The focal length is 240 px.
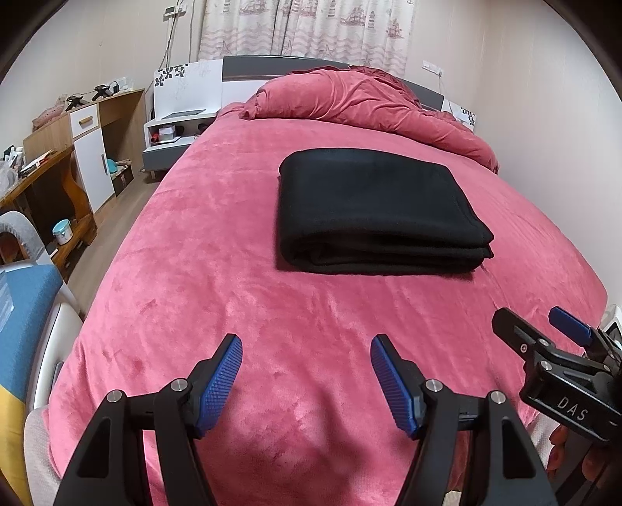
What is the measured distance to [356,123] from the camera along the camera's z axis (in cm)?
107.2

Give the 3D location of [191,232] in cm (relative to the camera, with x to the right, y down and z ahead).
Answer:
(-17.4, -5.9, 32.2)

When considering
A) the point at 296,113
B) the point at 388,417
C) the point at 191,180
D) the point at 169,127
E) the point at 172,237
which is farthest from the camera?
the point at 169,127

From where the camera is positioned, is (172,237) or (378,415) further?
(172,237)

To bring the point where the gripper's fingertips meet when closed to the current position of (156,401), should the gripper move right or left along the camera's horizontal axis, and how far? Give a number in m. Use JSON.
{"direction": "left", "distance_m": 0.051}

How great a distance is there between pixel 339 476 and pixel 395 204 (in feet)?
0.935

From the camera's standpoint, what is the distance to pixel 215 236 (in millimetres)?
321

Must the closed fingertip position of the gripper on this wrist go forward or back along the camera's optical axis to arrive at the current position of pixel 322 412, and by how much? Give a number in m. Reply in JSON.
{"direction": "forward", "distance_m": 0.043}

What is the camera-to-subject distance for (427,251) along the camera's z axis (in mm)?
262

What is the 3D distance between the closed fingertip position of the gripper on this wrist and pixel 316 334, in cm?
9.9

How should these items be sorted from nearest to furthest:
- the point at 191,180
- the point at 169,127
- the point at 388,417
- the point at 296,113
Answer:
the point at 388,417
the point at 191,180
the point at 296,113
the point at 169,127

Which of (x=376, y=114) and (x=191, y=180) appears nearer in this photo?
(x=191, y=180)

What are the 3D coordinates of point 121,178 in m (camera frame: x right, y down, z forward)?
(-1.525, -0.757, 1.405)

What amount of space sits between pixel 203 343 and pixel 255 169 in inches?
17.62

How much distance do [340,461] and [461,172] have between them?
1.177 m

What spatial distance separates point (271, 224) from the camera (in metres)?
0.354

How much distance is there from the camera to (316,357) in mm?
209

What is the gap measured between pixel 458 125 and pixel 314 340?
1.883m

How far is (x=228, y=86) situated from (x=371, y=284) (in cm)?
197.9

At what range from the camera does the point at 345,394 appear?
0.613 ft

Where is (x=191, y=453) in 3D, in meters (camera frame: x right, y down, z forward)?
(-0.031, 0.048, 0.045)

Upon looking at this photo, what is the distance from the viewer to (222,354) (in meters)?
0.093

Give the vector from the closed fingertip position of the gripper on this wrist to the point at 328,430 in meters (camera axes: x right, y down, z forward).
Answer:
(0.016, 0.092, 0.033)

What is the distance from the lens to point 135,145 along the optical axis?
1623 millimetres

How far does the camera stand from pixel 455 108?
1.708 meters

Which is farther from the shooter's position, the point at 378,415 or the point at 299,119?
the point at 299,119

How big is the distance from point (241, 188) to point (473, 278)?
44.6 centimetres
